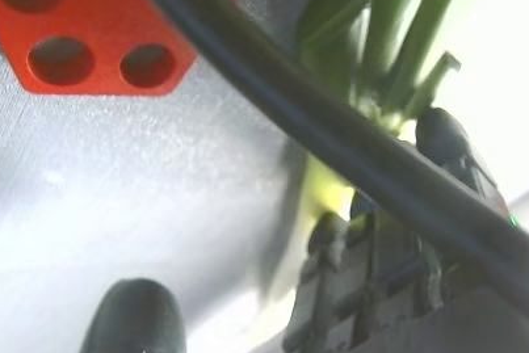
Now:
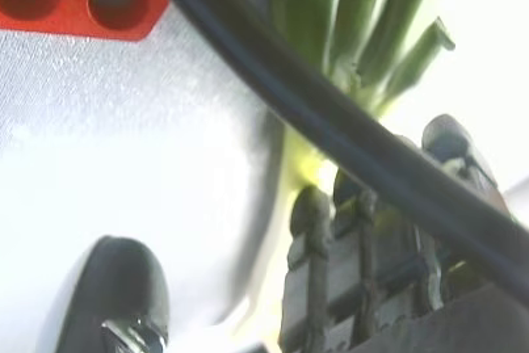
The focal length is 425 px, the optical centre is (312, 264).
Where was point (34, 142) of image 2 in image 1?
[66, 185]
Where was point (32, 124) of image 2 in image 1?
[64, 169]
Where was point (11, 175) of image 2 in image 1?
[44, 214]
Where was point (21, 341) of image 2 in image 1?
out of view
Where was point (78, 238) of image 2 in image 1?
[103, 266]
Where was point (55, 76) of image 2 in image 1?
[87, 127]
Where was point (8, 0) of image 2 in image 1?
[47, 68]
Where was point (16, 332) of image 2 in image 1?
out of view
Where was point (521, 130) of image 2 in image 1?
out of view
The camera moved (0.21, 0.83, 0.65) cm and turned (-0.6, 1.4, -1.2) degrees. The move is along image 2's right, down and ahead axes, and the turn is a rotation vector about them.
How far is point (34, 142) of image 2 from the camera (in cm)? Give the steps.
Same point in image 1: (66, 185)
Lens distortion: small
Without the rotation = (66, 185) rotated by (0.6, -1.4, 1.2) degrees = (53, 174)
Parallax in y = 174 − 142 = 32 px
Pixels from centre = 174 − 264 = -90 px
Depth = (focal length × move down − pixels from centre × move ahead) ÷ parallax = (425 × 0.83 − (-90) × 0.65) ÷ 32 = (352.75 − (-58.5)) ÷ 32 = 411.25 ÷ 32 = 12.9 cm
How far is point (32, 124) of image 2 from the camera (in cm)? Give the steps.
Same point in image 1: (64, 169)
Lens distortion: small
Without the rotation = (64, 169) rotated by (0.6, -1.4, 1.2) degrees = (51, 158)
Parallax in y = 158 − 124 = 34 px
Pixels from centre = 158 − 264 = -106 px
Depth = (focal length × move down − pixels from centre × move ahead) ÷ parallax = (425 × 0.83 − (-106) × 0.65) ÷ 34 = (352.75 − (-68.9)) ÷ 34 = 421.65 ÷ 34 = 12.4 cm
